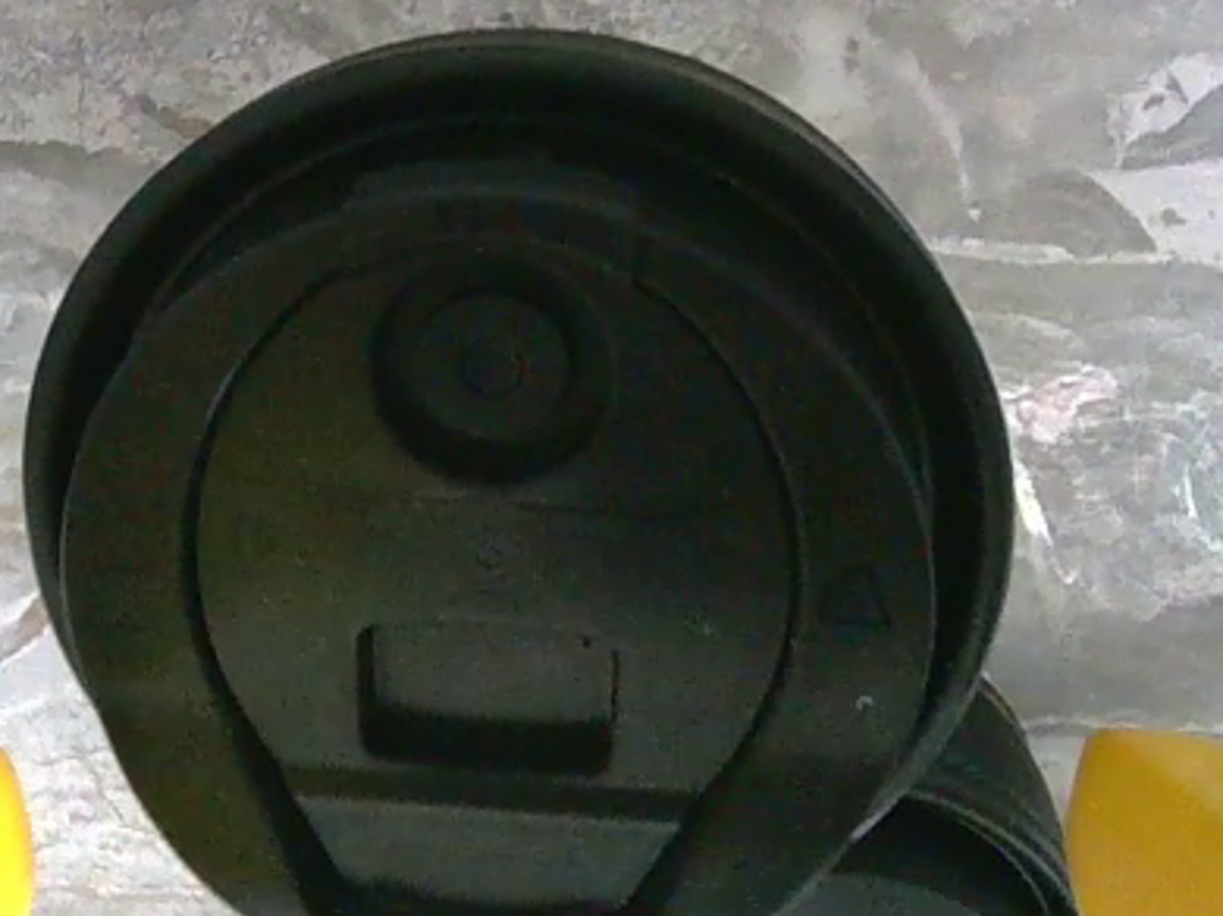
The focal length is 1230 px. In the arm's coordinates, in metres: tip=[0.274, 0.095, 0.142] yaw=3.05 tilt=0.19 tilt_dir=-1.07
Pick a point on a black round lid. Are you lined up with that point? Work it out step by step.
Black round lid: at (518, 525)
Where the gripper would land: (563, 722)
Gap right in the picture ~ -0.003 m
Gap up in the picture ~ 0.018 m
Picture right, in the arm's axes = (cos(yaw), sin(yaw)) = (cos(3.05), sin(3.05)) = (-0.996, 0.091)
Picture up, in the arm's axes = (-sin(yaw), cos(yaw)) = (-0.091, -0.996)
Move = gap right * picture right + gap up * picture up = -0.003 * (-0.996, 0.091) + 0.018 * (-0.091, -0.996) = (0.001, -0.018) m
Goal = tip + move = (0.274, 0.095) + (0.001, -0.018) = (0.275, 0.077) m
Length of the move = sqrt(0.001**2 + (-0.018)**2) = 0.018 m
Lined up (within 0.02 m)? 0.018 < 0.02, so yes
